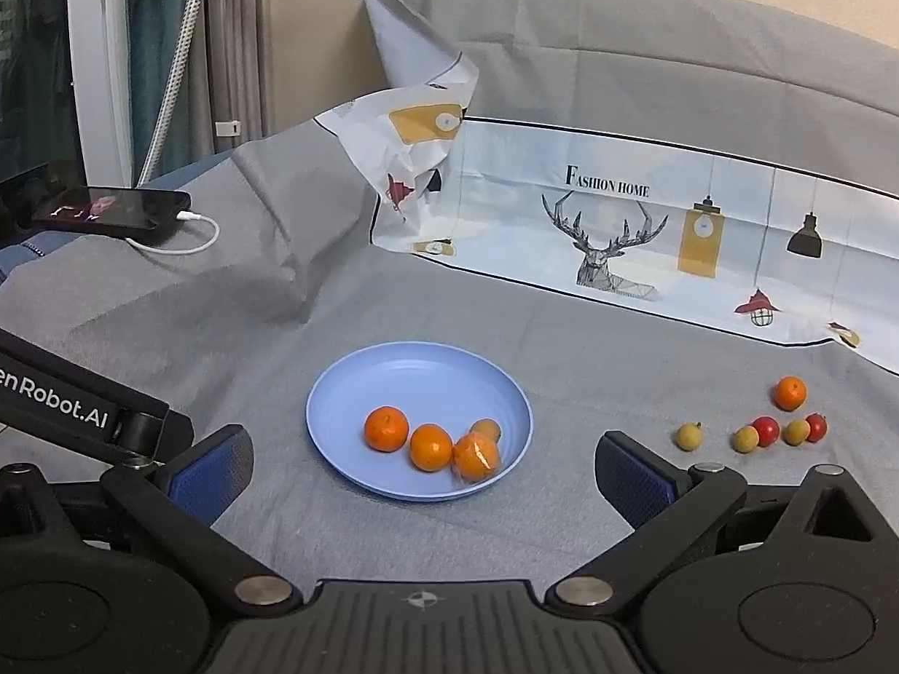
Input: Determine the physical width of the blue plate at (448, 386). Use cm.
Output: 19.5 centimetres
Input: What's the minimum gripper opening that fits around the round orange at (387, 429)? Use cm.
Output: 3.7 centimetres
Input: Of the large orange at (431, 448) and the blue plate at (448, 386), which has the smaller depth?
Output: the large orange
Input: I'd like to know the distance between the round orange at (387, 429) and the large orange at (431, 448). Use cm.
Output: 4.2 centimetres
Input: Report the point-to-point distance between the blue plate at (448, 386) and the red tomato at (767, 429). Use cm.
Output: 32.5 centimetres
